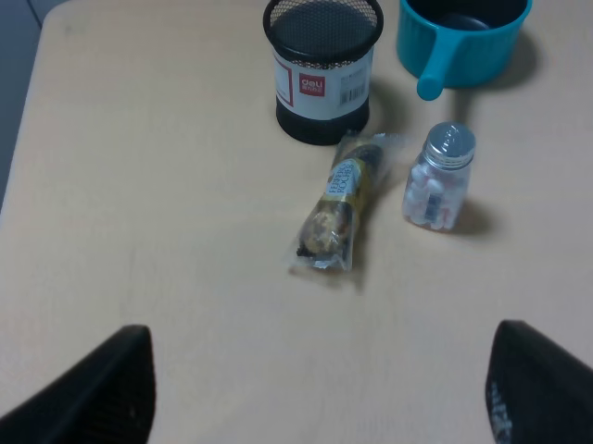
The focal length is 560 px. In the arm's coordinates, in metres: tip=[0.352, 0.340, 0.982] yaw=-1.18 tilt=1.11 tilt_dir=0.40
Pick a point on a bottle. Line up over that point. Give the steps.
Bottle: at (439, 173)
Going straight down, the gripper lands: below the image
Error right in the image ≈ 0.087 m
Error up in the image ≈ 0.211 m
Image right, in the arm's axes = (cos(yaw), sin(yaw)) = (cos(-1.18), sin(-1.18)) = (0.381, -0.925)
Image up, in the arm's axes = (-sin(yaw), cos(yaw)) = (0.925, 0.381)
Move = error right · image right + error up · image up = 0.087 · (0.381, -0.925) + 0.211 · (0.925, 0.381) = (0.228, 0.000) m
Goal = tip + move = (0.352, 0.340) + (0.228, 0.000) = (0.580, 0.340) m
Distance to move = √(0.228² + 0.000²) = 0.228 m
Lined up before the move (within 0.02 m)? 0.228 ≥ 0.02, so no
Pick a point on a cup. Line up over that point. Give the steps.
Cup: at (456, 43)
Going straight down, the gripper lands: below the image
Error right in the image ≈ 0.116 m
Error up in the image ≈ 0.329 m
Image right, in the arm's axes = (cos(yaw), sin(yaw)) = (cos(-1.18), sin(-1.18)) = (0.381, -0.925)
Image up, in the arm's axes = (-sin(yaw), cos(yaw)) = (0.925, 0.381)
Move = error right · image right + error up · image up = 0.116 · (0.381, -0.925) + 0.329 · (0.925, 0.381) = (0.349, 0.018) m
Goal = tip + move = (0.352, 0.340) + (0.349, 0.018) = (0.701, 0.358) m
Distance to move = √(0.349² + 0.018²) = 0.349 m
Lined up before the move (within 0.02 m)? 0.349 ≥ 0.02, so no
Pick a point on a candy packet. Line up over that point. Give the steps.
Candy packet: at (363, 161)
Going straight down, the gripper lands: below the image
Error right in the image ≈ 0.042 m
Error up in the image ≈ 0.251 m
Image right, in the arm's axes = (cos(yaw), sin(yaw)) = (cos(-1.18), sin(-1.18)) = (0.381, -0.925)
Image up, in the arm's axes = (-sin(yaw), cos(yaw)) = (0.925, 0.381)
Move = error right · image right + error up · image up = 0.042 · (0.381, -0.925) + 0.251 · (0.925, 0.381) = (0.248, 0.057) m
Goal = tip + move = (0.352, 0.340) + (0.248, 0.057) = (0.600, 0.397) m
Distance to move = √(0.248² + 0.057²) = 0.254 m
Lined up before the move (within 0.02 m)? 0.254 ≥ 0.02, so no
